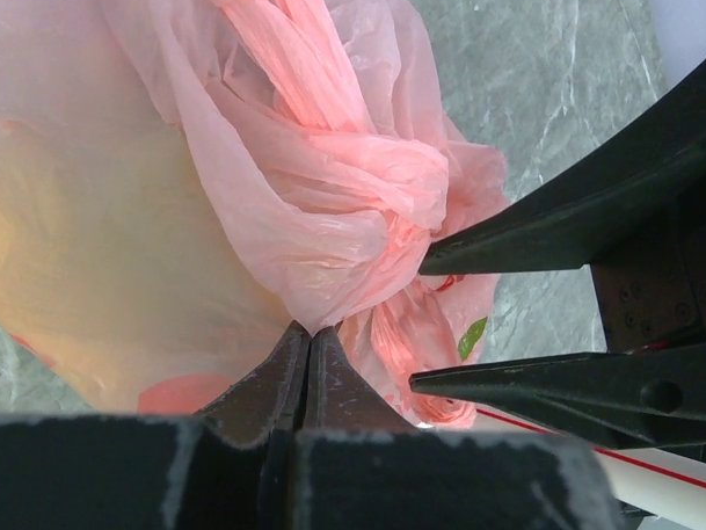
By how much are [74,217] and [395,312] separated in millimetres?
128

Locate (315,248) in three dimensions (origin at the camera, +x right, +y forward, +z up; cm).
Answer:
(-1.0, 14.1, 0.4)

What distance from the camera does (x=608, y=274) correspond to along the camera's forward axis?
19.0 cm

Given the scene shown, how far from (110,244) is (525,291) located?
1.173 ft

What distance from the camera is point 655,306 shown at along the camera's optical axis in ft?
0.55

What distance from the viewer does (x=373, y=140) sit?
0.15m

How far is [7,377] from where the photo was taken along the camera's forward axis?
0.23 meters

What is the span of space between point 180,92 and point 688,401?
162mm

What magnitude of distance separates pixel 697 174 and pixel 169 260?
16.8cm

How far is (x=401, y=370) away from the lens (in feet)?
0.65

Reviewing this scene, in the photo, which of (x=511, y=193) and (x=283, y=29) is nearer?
(x=283, y=29)

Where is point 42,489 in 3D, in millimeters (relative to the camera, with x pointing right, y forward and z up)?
(-19, 30, -14)

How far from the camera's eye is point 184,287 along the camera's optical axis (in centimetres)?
17.9

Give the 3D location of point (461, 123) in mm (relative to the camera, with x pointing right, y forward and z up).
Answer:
(85, 395, 110)

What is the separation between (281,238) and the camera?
140 millimetres

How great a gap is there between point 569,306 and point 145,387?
1.352ft

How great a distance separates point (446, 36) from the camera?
383mm

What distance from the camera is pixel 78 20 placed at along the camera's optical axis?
0.18 m

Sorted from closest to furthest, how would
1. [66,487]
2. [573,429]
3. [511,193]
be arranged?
[66,487] → [573,429] → [511,193]

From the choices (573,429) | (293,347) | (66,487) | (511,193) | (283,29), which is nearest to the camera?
(66,487)

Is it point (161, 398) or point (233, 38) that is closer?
point (233, 38)

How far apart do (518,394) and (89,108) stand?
18.0 centimetres

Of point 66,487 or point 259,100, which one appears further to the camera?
point 259,100
